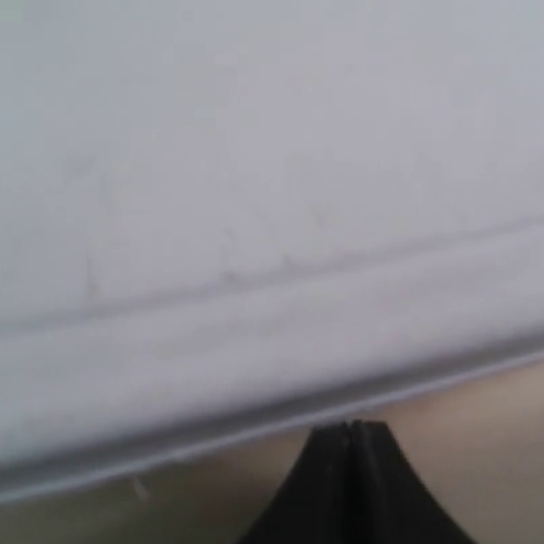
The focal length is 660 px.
Prompt: would 10 cm of forward travel leave the gripper short of the container at (320, 202)
Response: no

Prompt: Is the container at (320, 202) within 2 cm of the gripper's line of approach?
Response: no

